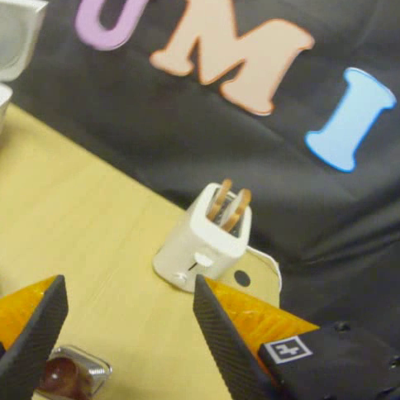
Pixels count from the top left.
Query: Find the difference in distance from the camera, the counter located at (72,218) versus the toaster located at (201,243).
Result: 6.7 cm.
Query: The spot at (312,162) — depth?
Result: 67.2 cm.
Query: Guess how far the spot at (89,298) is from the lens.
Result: 39.8 cm.
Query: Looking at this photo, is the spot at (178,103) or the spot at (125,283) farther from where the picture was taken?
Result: The spot at (178,103).
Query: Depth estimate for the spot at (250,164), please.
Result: 72.6 cm.
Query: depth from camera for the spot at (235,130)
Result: 68.6 cm.
